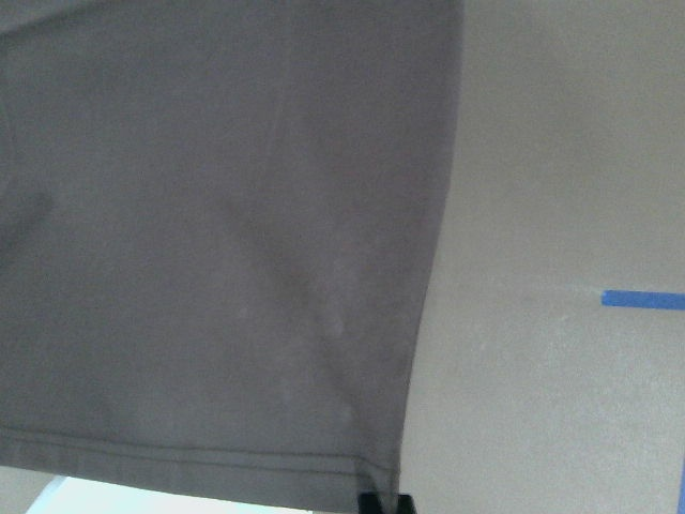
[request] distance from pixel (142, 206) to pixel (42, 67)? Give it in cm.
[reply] Straight line: 14.6 centimeters.
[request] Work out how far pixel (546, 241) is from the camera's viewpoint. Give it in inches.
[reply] 11.9 inches from the camera.
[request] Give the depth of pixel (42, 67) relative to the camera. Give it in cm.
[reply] I'd estimate 38.7 centimeters.
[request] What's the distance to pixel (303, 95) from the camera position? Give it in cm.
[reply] Approximately 33.4 centimeters.
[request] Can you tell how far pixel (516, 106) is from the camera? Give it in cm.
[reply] 29.2 centimeters from the camera.
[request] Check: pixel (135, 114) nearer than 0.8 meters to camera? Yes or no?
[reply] Yes
